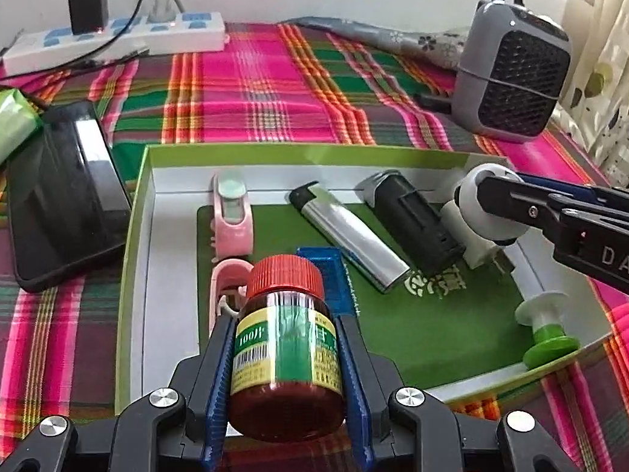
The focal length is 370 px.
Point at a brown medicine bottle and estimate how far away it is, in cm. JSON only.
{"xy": [284, 390], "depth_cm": 8.7}
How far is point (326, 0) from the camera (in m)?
0.444
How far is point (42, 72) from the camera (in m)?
0.310
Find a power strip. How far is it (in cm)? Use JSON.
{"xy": [197, 32], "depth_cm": 34.1}
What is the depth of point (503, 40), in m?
0.238
